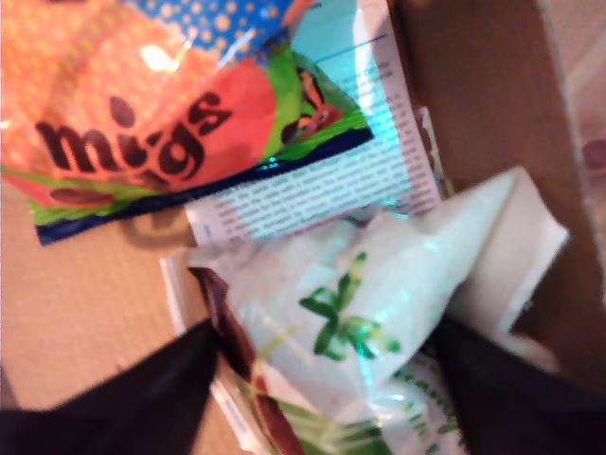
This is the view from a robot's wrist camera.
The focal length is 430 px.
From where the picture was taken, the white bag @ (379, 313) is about 3.7 inches away.
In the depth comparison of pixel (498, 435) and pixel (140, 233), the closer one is pixel (498, 435).
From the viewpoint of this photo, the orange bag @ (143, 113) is 3.2 inches away.
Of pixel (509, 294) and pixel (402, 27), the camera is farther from pixel (402, 27).
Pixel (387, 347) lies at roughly 3.6 inches from the camera.
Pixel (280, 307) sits 3.9 inches from the camera.
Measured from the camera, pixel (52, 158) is 3.5 inches away.
